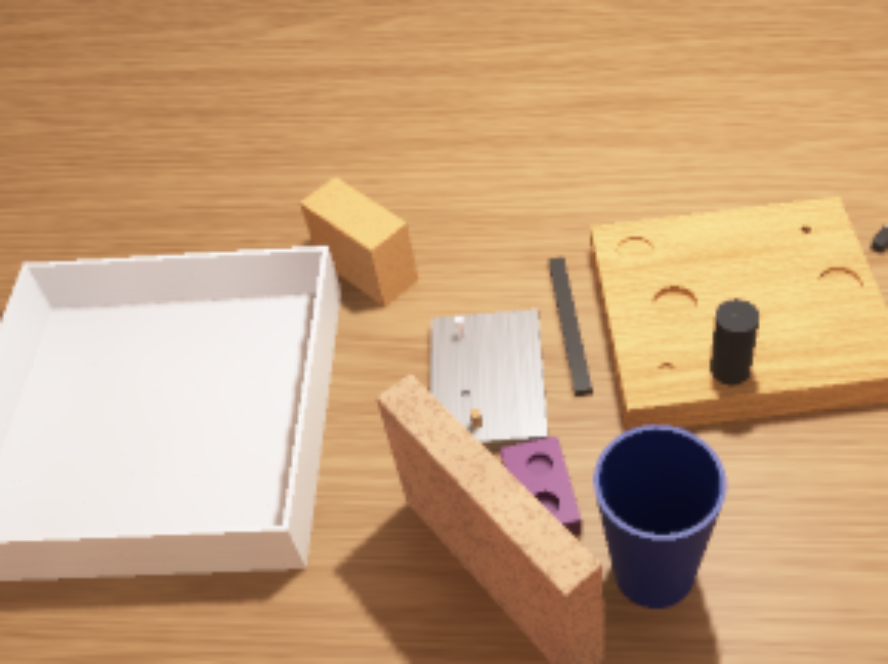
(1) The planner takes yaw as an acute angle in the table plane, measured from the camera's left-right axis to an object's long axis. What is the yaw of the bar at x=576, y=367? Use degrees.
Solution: 85
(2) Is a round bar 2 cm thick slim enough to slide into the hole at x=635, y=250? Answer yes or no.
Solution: yes
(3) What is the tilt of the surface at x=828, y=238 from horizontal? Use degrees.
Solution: 1
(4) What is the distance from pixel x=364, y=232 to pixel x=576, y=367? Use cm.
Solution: 18
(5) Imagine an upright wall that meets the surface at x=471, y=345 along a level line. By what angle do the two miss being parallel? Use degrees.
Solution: 88
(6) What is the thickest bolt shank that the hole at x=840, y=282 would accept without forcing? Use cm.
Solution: 3
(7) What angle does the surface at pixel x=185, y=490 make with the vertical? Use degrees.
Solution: 90
